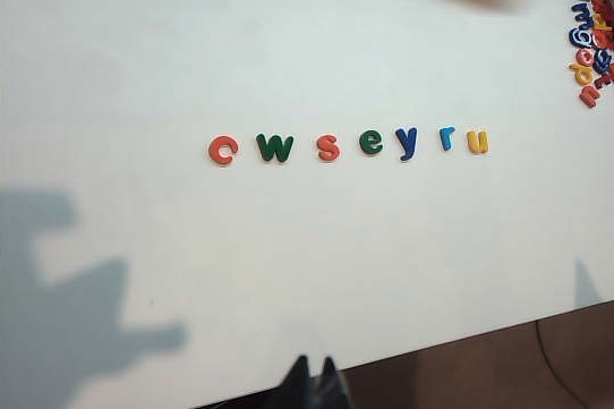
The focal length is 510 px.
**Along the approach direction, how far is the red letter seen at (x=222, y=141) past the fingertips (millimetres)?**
333

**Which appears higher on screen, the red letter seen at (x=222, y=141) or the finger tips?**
the red letter seen at (x=222, y=141)

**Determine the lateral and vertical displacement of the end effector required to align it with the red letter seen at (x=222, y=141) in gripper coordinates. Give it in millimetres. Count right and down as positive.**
[-116, 113]

